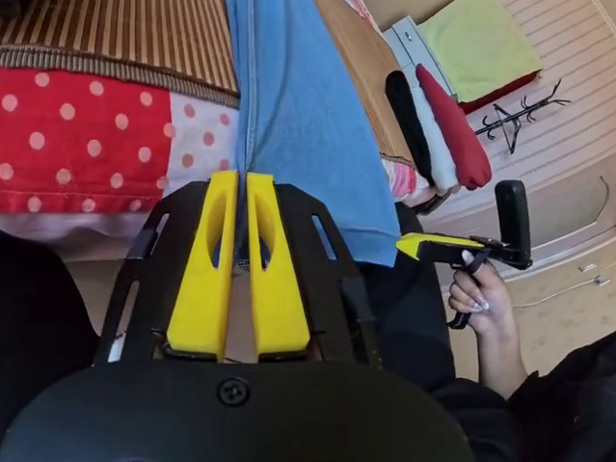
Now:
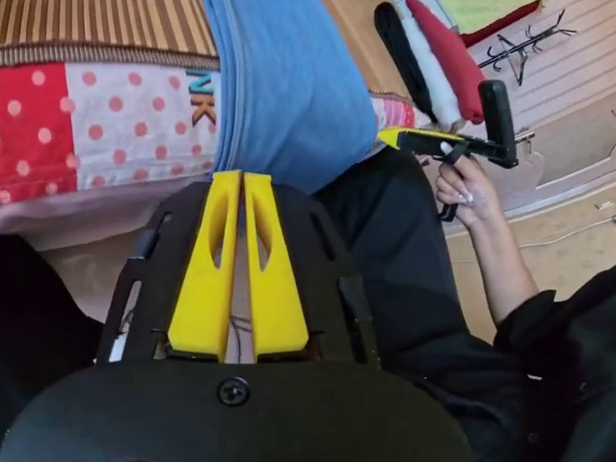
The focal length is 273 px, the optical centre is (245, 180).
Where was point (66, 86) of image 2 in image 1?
[169, 113]
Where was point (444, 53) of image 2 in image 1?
[446, 121]
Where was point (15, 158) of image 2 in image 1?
[112, 170]
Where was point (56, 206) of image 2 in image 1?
[126, 224]
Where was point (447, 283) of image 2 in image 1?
[441, 330]
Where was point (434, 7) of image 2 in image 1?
[436, 75]
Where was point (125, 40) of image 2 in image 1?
[218, 83]
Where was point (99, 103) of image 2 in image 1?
[195, 135]
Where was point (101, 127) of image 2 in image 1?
[192, 157]
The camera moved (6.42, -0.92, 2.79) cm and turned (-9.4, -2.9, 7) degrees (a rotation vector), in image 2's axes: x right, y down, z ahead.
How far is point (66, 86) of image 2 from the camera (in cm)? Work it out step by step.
Same point in image 1: (169, 113)
Lens distortion: too large to triangulate
Estimated depth: about 14.7 cm
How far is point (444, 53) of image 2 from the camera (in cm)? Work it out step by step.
Same point in image 1: (446, 121)
Lens distortion: too large to triangulate
Estimated depth: about 59.3 cm
